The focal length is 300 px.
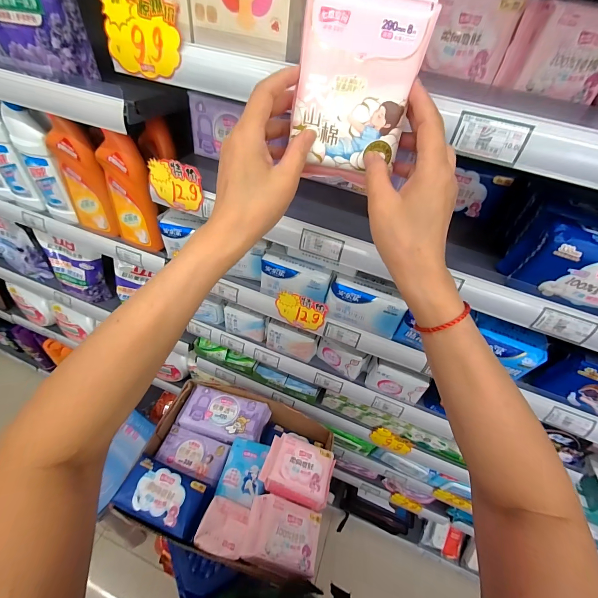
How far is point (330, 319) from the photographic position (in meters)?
0.552

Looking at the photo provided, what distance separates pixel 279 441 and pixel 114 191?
0.573 meters

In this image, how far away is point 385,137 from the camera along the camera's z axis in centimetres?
25.7

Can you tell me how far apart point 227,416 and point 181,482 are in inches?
6.41

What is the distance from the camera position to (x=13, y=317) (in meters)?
1.248

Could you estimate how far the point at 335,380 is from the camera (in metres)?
0.683

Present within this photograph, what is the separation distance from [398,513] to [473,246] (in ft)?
3.665

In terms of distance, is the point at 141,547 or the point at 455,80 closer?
the point at 455,80

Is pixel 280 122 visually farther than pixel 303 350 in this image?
No

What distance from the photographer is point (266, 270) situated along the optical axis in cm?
52.5

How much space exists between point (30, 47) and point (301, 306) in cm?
55.1

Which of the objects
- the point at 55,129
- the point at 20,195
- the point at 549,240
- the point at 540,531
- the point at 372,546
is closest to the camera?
the point at 540,531

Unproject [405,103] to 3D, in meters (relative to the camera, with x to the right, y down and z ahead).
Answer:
(0.086, -0.157, 0.243)

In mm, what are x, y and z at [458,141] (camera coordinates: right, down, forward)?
(156, -155, 296)

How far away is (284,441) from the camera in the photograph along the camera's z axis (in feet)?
1.889

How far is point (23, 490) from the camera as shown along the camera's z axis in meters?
0.191

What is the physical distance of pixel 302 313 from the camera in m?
0.566

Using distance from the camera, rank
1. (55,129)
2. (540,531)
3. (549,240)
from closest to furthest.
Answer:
(540,531) < (549,240) < (55,129)

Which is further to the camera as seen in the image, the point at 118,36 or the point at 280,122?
the point at 118,36

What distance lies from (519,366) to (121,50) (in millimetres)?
694

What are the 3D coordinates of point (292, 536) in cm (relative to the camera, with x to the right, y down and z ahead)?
(-1.0, 38.1, 48.6)

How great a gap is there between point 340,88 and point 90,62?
1.466 ft

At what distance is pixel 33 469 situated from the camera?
194mm
